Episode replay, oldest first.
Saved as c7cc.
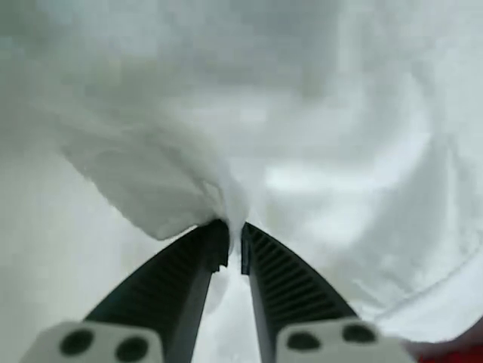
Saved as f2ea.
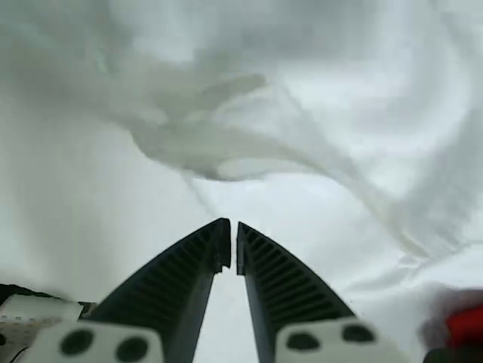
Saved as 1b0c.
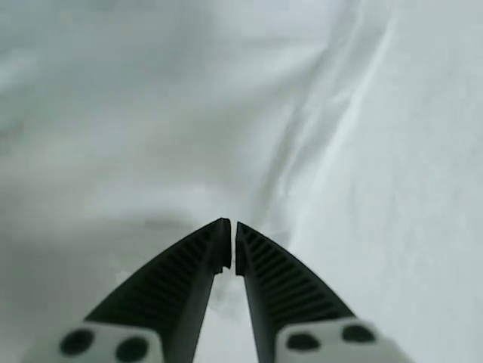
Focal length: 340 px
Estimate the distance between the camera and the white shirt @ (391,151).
Approx. 6.4 inches
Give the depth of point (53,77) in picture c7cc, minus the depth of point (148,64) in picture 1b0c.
-1.1 inches
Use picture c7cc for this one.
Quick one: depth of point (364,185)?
Approx. 5.7 inches
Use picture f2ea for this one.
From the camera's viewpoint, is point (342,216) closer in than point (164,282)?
No
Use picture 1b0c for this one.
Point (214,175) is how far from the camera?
Approx. 6.5 inches
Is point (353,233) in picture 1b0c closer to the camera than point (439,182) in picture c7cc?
No
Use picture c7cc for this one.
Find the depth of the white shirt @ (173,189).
Approx. 5.6 inches
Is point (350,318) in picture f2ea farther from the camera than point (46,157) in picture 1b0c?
No
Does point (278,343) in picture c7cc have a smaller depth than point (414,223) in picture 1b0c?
Yes
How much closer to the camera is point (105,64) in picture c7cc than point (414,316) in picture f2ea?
3.6 inches
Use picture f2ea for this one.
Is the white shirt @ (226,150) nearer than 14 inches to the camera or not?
Yes
